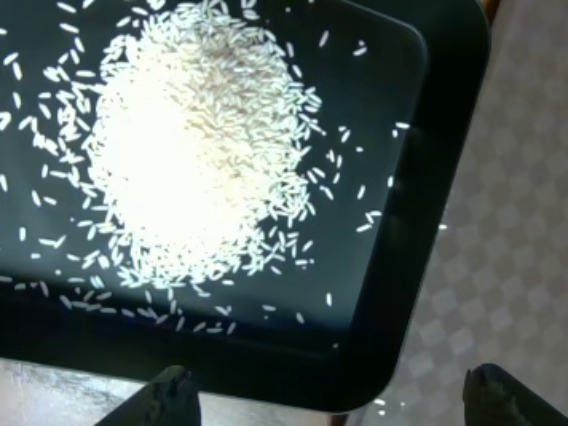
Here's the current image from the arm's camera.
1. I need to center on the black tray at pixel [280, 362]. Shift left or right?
Left.
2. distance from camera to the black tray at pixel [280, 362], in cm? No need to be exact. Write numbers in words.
Twenty-five centimetres.
